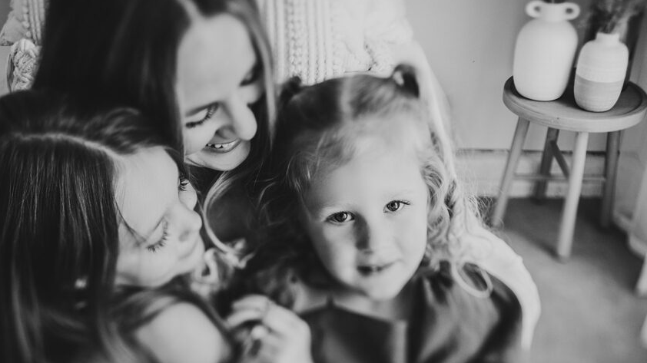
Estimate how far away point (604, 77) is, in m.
0.878
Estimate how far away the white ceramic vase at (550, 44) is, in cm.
84.6
